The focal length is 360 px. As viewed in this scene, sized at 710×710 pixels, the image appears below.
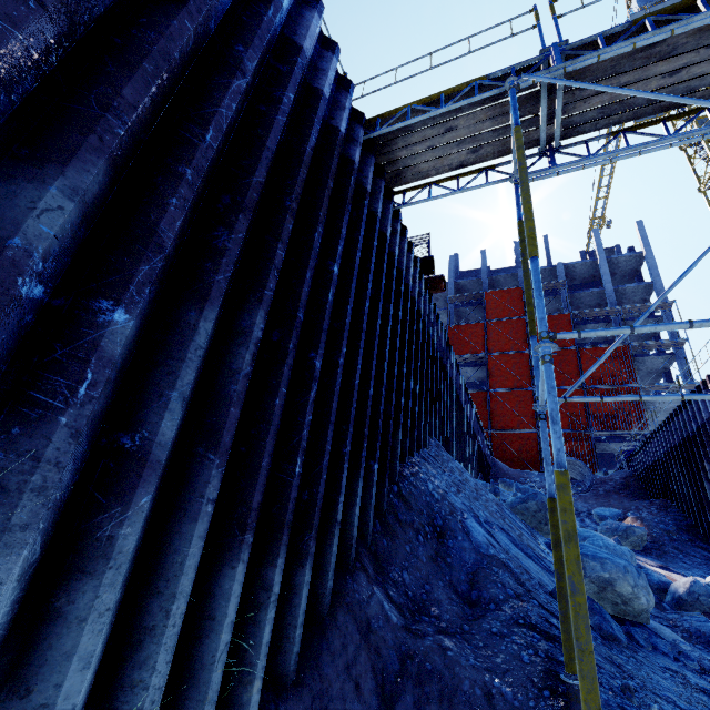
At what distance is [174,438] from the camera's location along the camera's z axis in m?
2.26

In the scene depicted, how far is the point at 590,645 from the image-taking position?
2047 mm

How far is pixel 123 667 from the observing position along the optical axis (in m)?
1.92

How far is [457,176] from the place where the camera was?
6.51 m

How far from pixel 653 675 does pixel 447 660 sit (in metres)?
2.50

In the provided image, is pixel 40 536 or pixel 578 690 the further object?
pixel 578 690

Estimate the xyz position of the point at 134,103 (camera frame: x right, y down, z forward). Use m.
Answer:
(-1.31, -1.49, 2.11)

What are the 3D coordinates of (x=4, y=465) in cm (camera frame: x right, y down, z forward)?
(-150, 47, 152)

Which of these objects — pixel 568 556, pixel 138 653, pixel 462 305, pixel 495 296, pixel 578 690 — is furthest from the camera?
pixel 462 305

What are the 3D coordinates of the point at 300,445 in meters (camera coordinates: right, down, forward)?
(-0.53, 0.87, 3.42)

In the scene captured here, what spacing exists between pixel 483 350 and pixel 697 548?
25602 mm

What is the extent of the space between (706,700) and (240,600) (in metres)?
4.90

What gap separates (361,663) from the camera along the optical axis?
331 centimetres

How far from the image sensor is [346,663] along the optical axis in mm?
3264

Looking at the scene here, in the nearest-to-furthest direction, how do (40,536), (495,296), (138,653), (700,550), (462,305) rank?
(40,536) → (138,653) → (700,550) → (495,296) → (462,305)

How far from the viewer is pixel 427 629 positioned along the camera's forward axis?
386cm

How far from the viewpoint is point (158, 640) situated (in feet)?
6.59

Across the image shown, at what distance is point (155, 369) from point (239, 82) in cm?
253

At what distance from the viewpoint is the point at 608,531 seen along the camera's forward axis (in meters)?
12.5

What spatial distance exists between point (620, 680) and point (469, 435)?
38.1 feet

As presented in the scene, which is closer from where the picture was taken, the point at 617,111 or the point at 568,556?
the point at 568,556

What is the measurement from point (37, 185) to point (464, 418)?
1388cm

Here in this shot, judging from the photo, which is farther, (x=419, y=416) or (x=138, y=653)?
(x=419, y=416)
